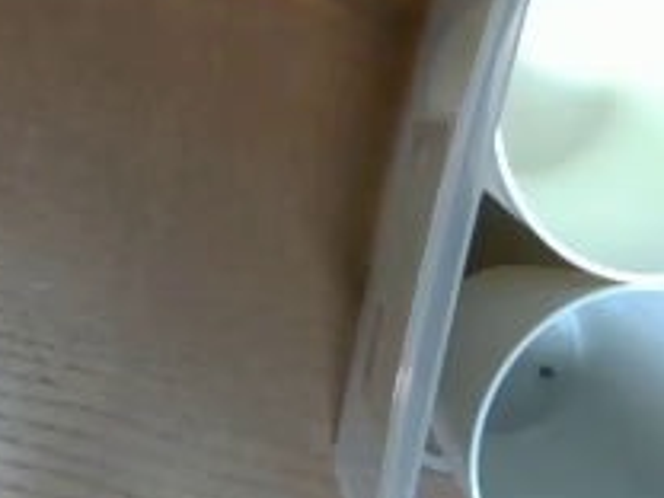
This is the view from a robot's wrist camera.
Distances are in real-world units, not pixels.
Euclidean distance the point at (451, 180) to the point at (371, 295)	95 mm
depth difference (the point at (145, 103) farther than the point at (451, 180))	77 mm
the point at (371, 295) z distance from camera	308 mm
